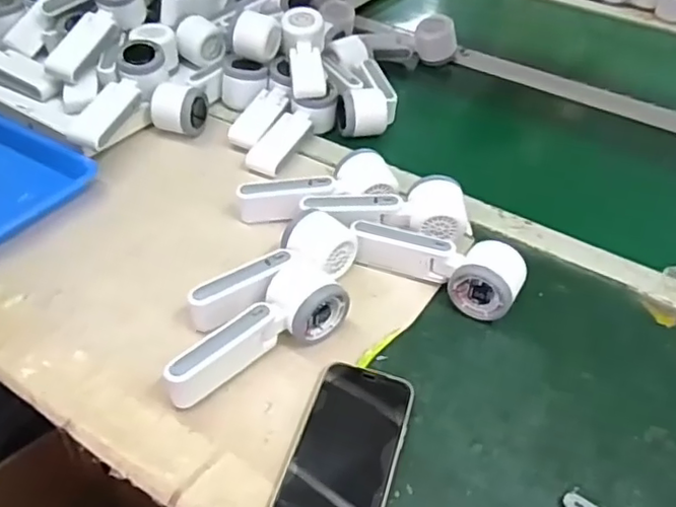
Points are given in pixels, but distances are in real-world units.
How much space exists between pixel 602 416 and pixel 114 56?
2.271 ft

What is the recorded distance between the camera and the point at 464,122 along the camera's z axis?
6.402 feet

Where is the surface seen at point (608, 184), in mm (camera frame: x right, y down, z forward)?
(787, -202, 1829)

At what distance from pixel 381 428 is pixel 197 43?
605 millimetres

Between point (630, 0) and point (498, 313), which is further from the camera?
point (630, 0)

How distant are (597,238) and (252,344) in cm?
160.8

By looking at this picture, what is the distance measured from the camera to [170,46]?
0.82 meters

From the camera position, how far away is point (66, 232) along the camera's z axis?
2.136 feet

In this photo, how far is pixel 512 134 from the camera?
75.08 inches

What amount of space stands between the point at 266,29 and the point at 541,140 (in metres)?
1.23

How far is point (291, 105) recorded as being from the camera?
81.4cm

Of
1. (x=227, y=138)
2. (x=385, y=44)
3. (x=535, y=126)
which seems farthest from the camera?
(x=535, y=126)

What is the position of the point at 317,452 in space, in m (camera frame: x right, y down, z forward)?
(-0.016, 0.150, 0.473)

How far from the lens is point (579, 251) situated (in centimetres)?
66.8

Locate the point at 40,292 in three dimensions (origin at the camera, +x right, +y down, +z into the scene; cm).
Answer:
(-28.1, 3.7, 59.4)

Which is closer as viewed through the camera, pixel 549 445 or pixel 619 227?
pixel 549 445

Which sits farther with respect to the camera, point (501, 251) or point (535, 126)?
point (535, 126)

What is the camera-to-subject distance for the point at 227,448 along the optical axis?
48.0 centimetres

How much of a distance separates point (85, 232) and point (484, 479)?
45.2 cm

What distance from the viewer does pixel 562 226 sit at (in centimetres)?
193.2

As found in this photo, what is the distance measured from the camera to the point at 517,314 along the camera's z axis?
0.59m

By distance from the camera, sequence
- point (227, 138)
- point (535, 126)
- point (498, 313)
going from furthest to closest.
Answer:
point (535, 126) → point (227, 138) → point (498, 313)

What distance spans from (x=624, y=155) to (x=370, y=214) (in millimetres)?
1377
